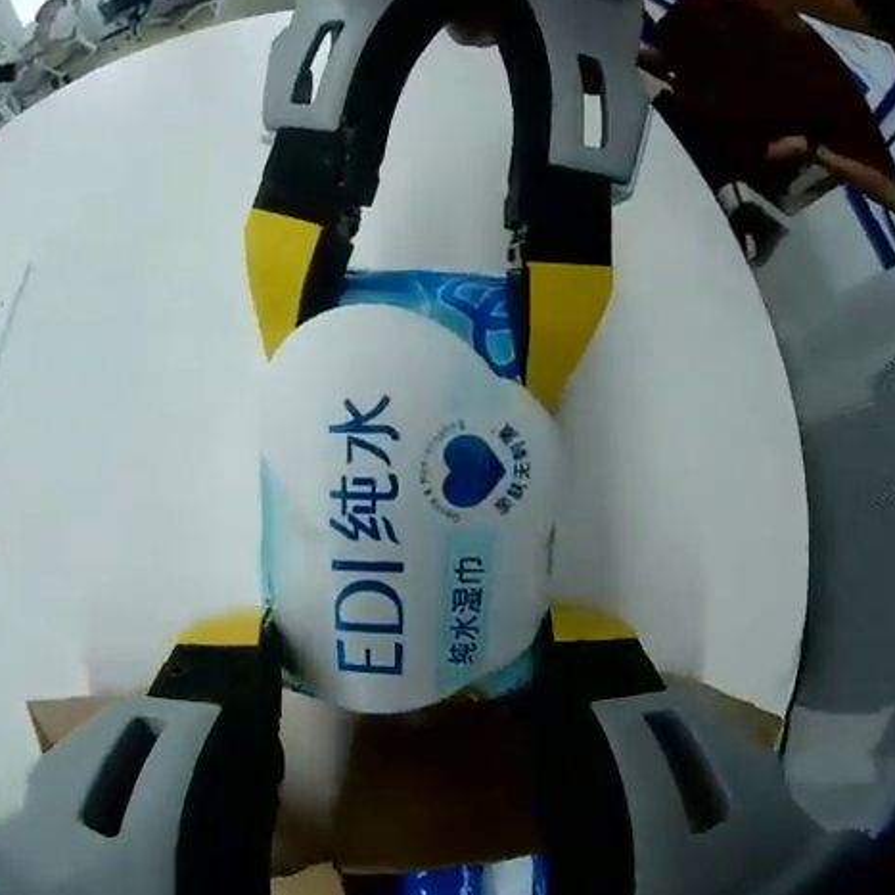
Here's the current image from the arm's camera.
Prompt: 2 inches wide hole, the wipes pack pass or not
True or false?
Response: false

Prompt: How much distance separates the camera from the wipes pack?
Response: 3.5 inches

